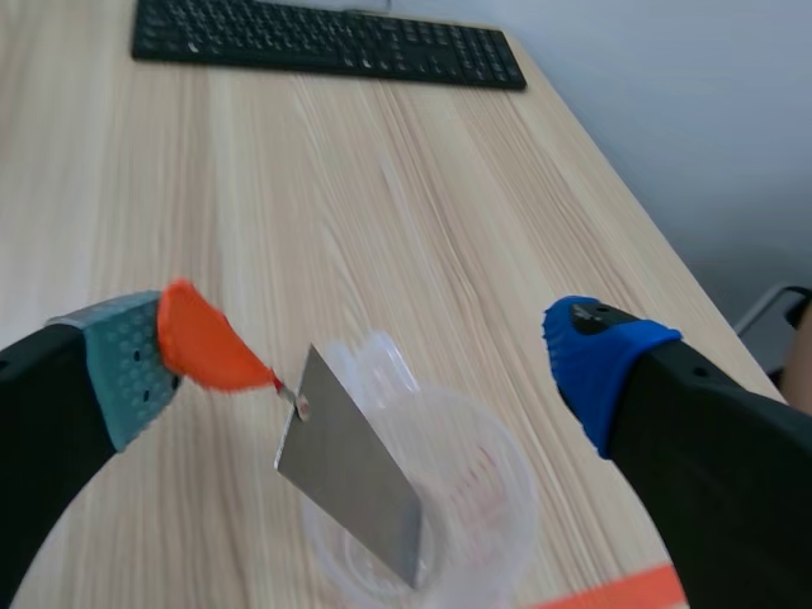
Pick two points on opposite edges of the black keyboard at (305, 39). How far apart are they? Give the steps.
Physical span ≈ 40.7 cm
Edges: (134, 25), (513, 56)
Apparent span = √((513 - 134)² + (56 - 25)²) = 380 px
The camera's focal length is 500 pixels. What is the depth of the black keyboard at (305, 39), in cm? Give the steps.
Distance from the camera = focal length × physical span / apparent span = 500 × 40.7 / 380 = 53.6 cm
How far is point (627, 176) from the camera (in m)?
0.723
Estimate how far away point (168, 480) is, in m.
0.254
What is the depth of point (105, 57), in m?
0.452
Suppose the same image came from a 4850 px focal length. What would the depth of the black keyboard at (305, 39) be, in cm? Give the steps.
Distance from the camera = focal length × physical span / apparent span = 4850 × 40.7 / 380 = 519.5 cm
